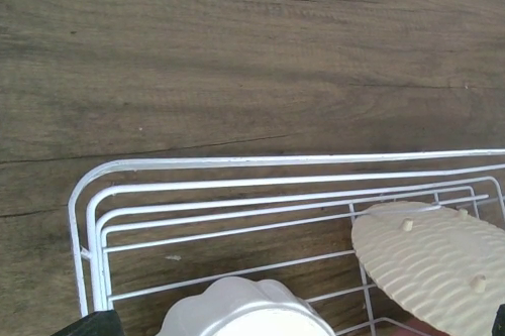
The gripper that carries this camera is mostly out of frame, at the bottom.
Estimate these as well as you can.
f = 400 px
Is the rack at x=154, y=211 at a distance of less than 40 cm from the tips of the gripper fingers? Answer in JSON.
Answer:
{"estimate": true}
